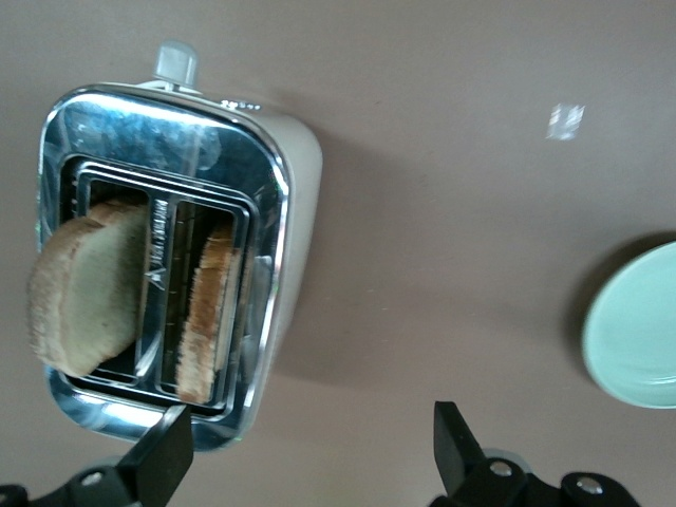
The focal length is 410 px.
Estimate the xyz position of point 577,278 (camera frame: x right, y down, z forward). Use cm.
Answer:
(25.0, 2.1, 43.0)

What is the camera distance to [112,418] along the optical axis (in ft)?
0.95

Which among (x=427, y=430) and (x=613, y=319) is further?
(x=427, y=430)

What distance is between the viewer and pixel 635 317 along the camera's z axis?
0.43 m

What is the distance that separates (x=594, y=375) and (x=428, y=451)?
0.704 feet

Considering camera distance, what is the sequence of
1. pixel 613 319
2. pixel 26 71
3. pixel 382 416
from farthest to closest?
pixel 382 416 → pixel 613 319 → pixel 26 71

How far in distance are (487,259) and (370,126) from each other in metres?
0.18

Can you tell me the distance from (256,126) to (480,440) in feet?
1.52

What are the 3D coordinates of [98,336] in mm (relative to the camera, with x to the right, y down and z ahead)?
(-152, 49, 254)

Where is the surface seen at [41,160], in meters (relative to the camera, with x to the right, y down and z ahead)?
(-0.173, -0.057, 0.234)

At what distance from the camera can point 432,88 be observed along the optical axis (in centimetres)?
37.8

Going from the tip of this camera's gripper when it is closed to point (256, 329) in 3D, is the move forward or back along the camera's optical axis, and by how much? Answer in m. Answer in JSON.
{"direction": "forward", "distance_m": 0.099}

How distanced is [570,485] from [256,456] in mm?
505

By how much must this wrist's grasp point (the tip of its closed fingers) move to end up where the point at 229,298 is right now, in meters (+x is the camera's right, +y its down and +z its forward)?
(-0.057, -0.038, 0.083)

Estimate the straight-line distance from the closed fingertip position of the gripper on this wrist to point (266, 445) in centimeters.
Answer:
40.9

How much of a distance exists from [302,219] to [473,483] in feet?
0.78

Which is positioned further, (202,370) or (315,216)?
(315,216)

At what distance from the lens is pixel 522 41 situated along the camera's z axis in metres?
0.36

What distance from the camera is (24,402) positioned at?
0.52 m

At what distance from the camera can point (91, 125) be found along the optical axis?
0.22 metres

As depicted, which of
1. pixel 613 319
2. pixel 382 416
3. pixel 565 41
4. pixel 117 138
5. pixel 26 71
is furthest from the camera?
pixel 382 416

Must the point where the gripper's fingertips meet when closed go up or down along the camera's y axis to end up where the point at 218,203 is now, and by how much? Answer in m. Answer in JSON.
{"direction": "up", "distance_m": 0.094}

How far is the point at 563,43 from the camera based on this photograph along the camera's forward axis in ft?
1.18

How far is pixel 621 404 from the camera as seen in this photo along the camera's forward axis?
0.48 metres

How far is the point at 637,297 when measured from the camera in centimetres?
42.3

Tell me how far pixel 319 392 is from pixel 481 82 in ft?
1.24
